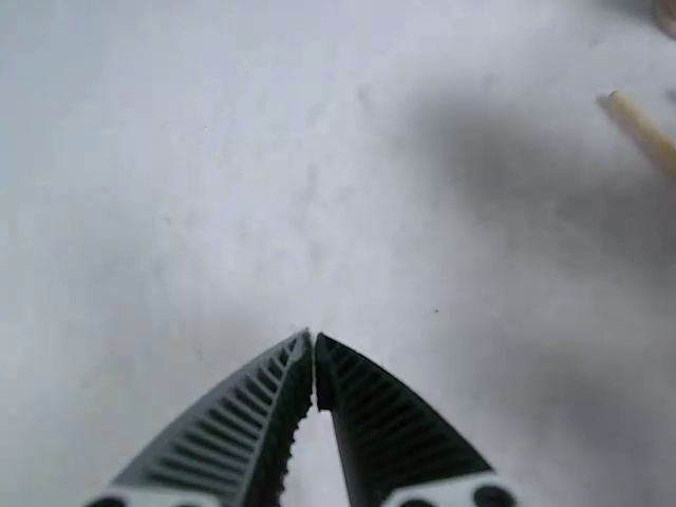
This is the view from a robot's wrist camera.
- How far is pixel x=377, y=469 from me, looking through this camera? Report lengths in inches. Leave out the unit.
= 3.3
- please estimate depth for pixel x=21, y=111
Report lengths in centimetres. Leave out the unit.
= 23.1
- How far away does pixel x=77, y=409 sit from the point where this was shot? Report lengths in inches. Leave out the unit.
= 7.2
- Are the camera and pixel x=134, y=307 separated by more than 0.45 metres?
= Nope
